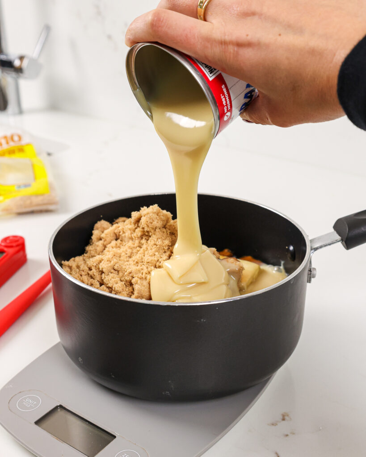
i wonder if the brown sugar pile is wider than 6 in No
What distance separates the brown sugar pile from the camera in inches? 23 in
Report the longest visible dimension of the stream of condensed milk @ x=188, y=160. I need it in inches. 7 in
